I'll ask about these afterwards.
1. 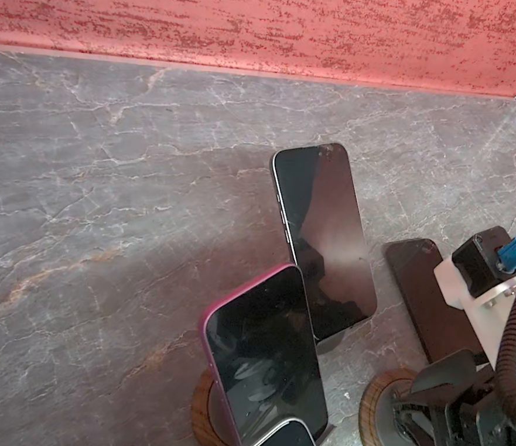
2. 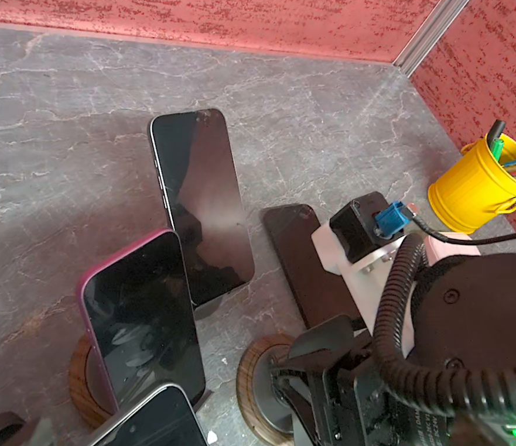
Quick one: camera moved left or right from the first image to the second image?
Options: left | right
right
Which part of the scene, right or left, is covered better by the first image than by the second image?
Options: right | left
left
